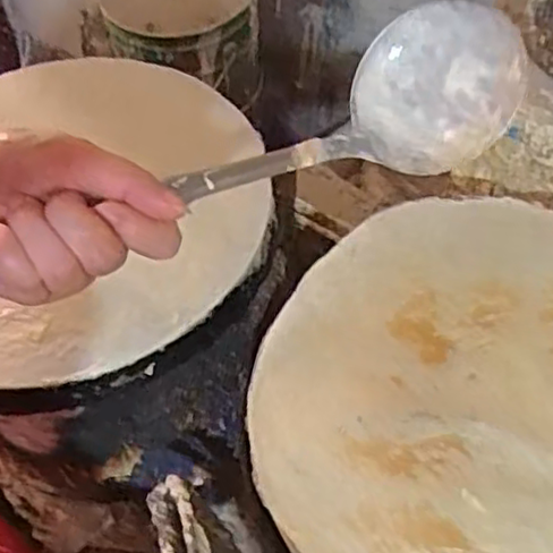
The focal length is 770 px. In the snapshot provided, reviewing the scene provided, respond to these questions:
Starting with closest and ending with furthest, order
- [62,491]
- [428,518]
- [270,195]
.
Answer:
[428,518]
[270,195]
[62,491]

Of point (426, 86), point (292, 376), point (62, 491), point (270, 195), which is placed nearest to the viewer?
point (426, 86)

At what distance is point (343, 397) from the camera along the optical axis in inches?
22.06

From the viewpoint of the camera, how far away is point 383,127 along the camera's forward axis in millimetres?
434

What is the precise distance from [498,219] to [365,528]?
0.290 meters

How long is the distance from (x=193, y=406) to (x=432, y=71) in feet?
1.366

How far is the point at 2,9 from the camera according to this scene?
6.427 ft

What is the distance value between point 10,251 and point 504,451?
35.7cm

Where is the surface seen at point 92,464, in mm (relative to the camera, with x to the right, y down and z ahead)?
(-180, 183, 742)

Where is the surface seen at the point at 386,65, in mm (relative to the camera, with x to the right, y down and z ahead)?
(61, -118, 430)

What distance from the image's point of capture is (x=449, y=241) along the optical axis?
63.8 cm

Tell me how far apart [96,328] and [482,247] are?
320 millimetres

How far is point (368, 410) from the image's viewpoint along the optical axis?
1.808 feet

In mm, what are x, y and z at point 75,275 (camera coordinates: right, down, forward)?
(-90, 0, 339)

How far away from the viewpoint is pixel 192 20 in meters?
1.683

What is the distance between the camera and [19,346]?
60.9cm

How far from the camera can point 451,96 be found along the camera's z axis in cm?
42.3

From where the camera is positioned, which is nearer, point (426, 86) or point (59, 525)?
point (426, 86)

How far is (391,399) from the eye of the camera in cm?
55.6

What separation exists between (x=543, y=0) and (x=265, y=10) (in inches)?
38.81

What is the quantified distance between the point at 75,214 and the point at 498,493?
13.31 inches

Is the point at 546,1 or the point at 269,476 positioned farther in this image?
the point at 546,1
